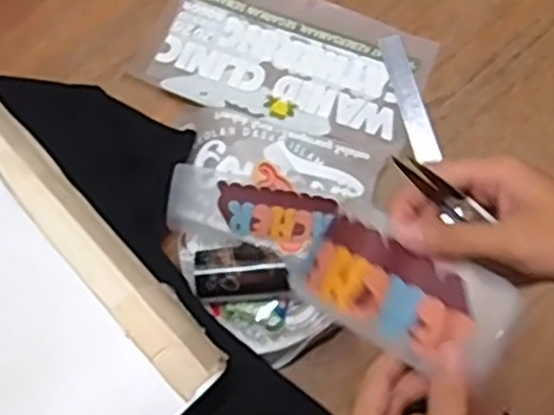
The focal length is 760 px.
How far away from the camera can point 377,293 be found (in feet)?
1.376

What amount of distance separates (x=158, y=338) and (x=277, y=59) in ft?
1.164

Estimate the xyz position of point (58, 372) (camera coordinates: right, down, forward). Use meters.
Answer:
(-0.157, 0.118, 0.590)

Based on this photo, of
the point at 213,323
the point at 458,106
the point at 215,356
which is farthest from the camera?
the point at 458,106

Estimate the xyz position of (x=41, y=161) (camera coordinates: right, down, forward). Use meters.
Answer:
(-0.188, -0.038, 0.638)

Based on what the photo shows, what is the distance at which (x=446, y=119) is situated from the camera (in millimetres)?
772

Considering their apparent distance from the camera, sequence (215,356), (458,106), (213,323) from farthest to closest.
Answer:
(458,106)
(213,323)
(215,356)

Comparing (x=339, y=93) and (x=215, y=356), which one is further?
(x=339, y=93)

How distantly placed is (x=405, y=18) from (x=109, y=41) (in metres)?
0.322

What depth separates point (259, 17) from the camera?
82.8cm

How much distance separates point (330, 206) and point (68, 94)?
0.958 feet

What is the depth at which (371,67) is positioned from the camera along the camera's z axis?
799 mm

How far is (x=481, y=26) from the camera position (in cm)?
79.2

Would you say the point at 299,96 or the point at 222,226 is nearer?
the point at 222,226

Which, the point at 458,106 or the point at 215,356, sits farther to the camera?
the point at 458,106

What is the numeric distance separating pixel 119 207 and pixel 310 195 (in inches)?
7.14

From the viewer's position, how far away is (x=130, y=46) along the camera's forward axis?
82.8 cm

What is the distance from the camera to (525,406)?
0.674m

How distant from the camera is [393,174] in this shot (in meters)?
0.744

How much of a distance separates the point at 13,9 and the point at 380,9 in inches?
16.06

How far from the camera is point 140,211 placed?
0.739m

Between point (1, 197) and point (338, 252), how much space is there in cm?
31.2

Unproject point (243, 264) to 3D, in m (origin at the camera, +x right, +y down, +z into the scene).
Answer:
(-0.029, 0.050, 0.695)
